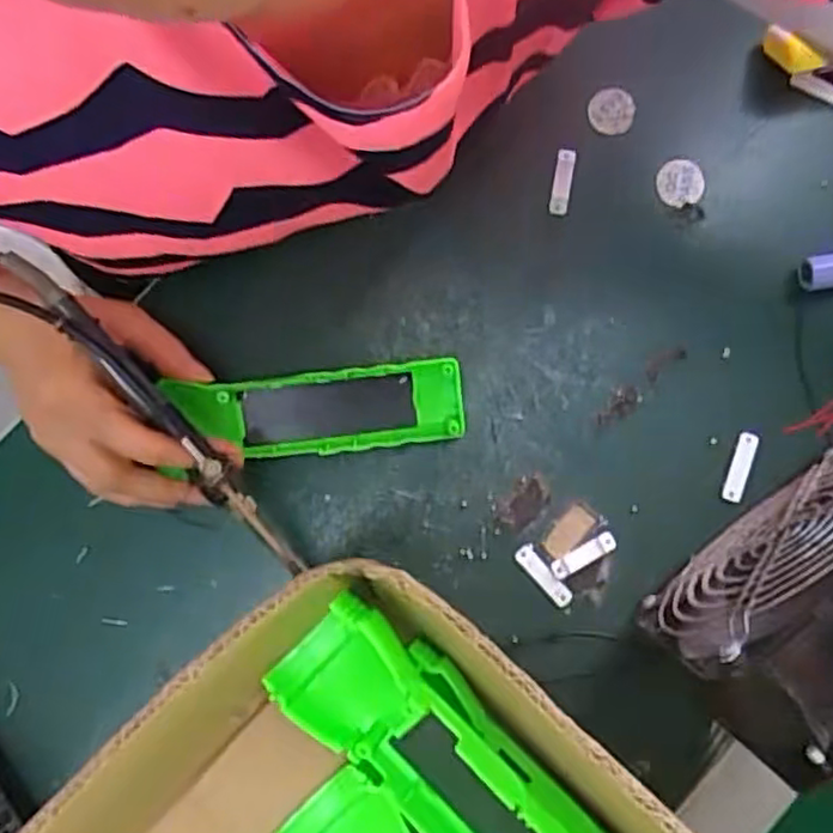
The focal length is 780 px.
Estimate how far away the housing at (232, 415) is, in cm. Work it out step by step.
Edges: (187, 419), (464, 398)
Actual size ≈ 14.4 cm
Size in pixels = √((464 − 187)² + (419 − 398)²) = 278 px
Distance = focal length × actual size ÷ size in pixels = 780 × 14.4 ÷ 278 = 40.4 cm
